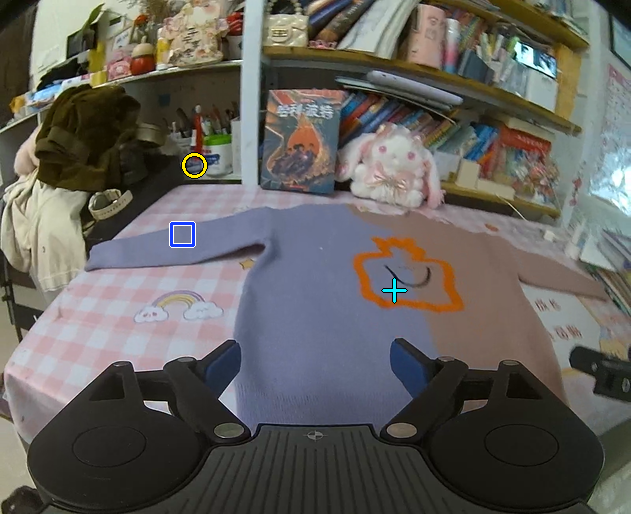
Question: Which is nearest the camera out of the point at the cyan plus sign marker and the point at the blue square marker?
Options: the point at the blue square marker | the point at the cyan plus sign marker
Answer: the point at the cyan plus sign marker

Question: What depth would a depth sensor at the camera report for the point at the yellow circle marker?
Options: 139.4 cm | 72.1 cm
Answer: 72.1 cm

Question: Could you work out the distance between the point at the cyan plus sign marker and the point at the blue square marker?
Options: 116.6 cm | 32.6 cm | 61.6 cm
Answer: 32.6 cm

